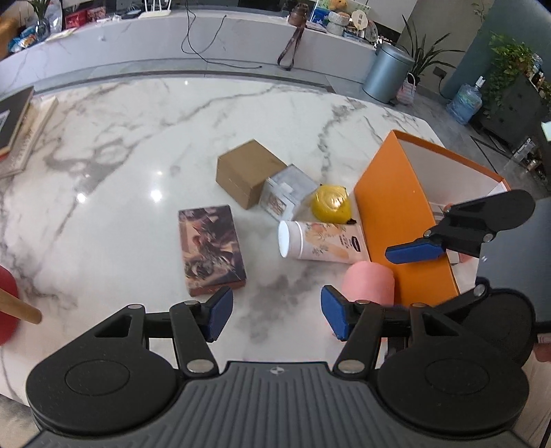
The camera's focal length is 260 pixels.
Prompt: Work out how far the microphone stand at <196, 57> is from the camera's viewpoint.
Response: The camera can't see the microphone stand from here.

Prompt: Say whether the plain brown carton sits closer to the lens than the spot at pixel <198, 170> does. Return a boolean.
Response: True

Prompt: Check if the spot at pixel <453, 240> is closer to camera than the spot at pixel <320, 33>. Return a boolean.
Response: True

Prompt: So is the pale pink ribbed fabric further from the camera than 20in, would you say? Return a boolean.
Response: I don't see a pale pink ribbed fabric.

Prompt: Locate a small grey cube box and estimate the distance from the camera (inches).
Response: <287, 193>, 10.7in

